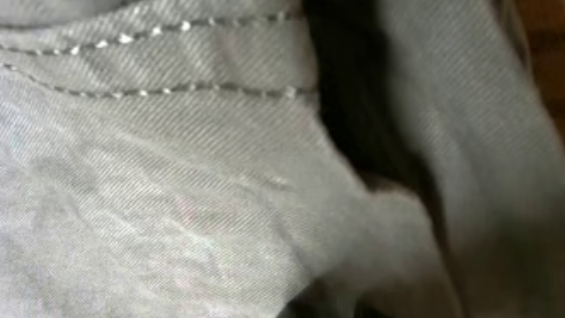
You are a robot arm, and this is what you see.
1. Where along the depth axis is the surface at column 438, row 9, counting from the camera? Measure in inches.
~2.7 in
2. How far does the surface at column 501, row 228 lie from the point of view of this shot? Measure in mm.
~77 mm
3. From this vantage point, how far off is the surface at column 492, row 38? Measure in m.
~0.067 m
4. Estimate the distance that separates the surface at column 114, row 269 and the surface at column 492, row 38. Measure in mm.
~92 mm
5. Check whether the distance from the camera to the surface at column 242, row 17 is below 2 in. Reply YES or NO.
NO
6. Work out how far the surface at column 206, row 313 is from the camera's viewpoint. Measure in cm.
~11.4 cm
